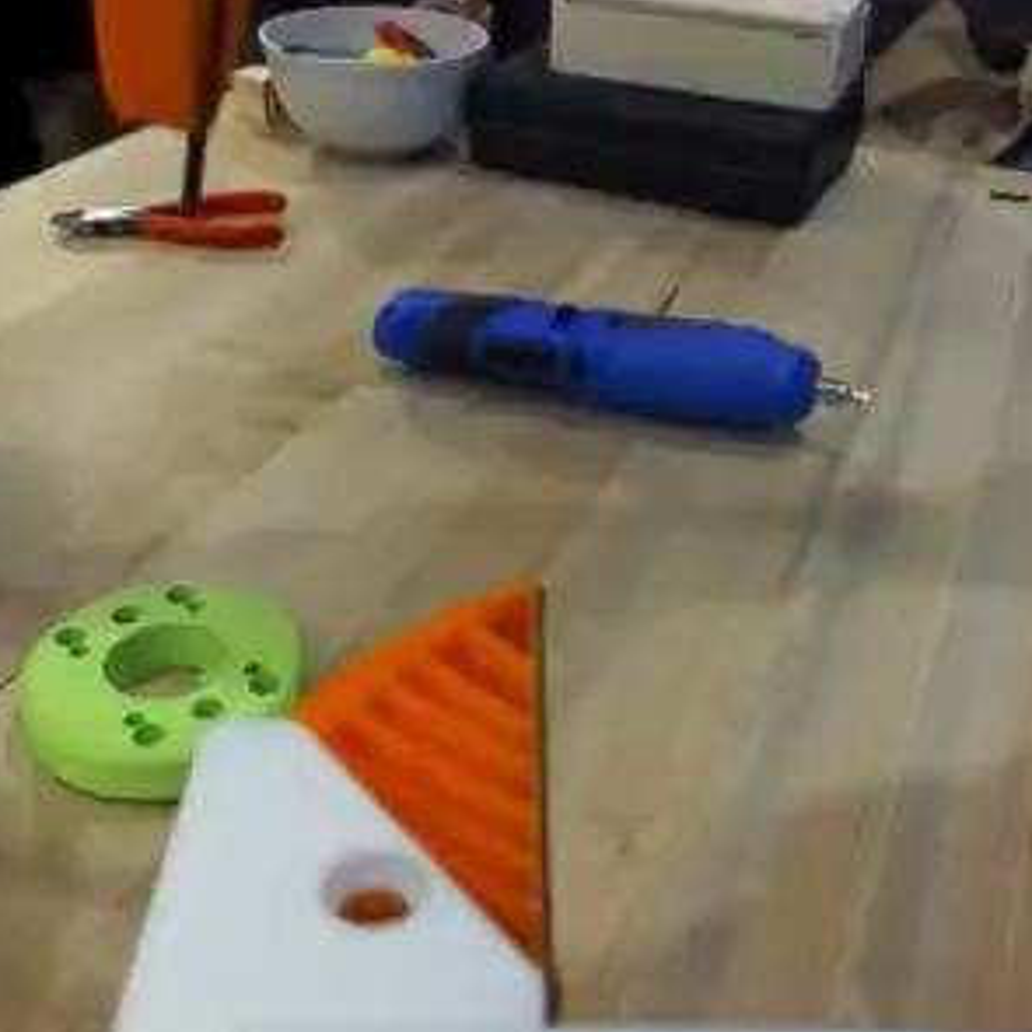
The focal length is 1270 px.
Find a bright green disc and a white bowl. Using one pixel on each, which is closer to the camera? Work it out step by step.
Bright green disc: pixel (197, 638), depth ≈ 41.9 cm
White bowl: pixel (376, 110), depth ≈ 81.3 cm
Depths: 41.9 < 81.3
Closer to the camera: bright green disc
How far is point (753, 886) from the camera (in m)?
0.366
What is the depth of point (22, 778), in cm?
38.7
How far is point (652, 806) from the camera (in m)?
0.390
